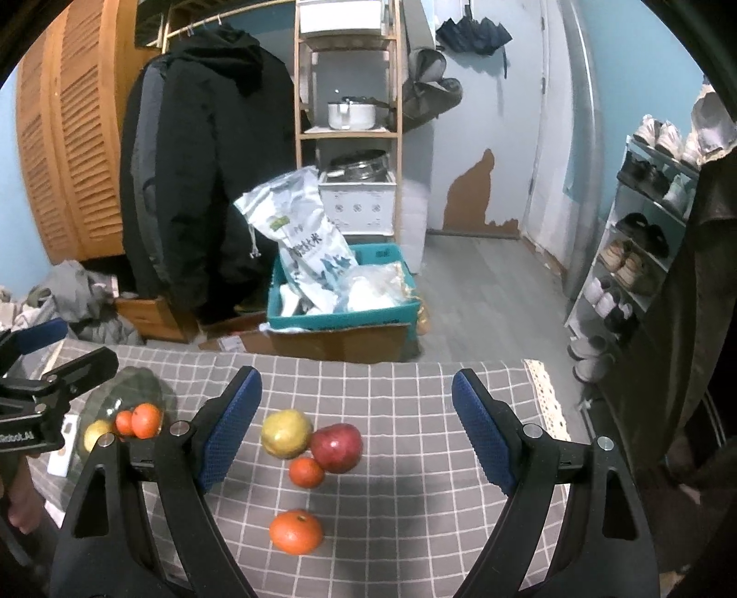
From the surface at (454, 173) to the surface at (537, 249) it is 0.7 m.
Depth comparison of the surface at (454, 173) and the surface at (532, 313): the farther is the surface at (454, 173).
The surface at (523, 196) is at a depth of 1.5 m.
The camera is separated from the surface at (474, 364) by 0.5 m.
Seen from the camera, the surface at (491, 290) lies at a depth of 1.3 m.
